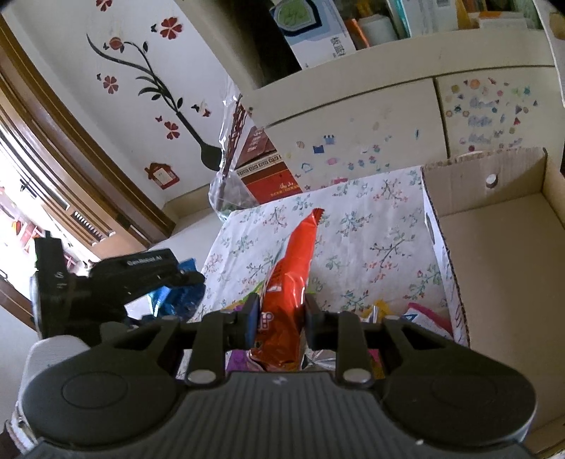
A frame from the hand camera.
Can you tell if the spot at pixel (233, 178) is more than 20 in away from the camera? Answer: Yes.
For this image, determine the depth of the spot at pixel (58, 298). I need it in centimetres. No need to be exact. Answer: ~14 cm.
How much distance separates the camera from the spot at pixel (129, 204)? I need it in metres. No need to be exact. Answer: ~1.14 m.
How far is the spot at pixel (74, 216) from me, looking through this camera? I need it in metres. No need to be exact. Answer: ~1.23 m.
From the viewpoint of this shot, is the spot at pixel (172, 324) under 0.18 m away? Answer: Yes.
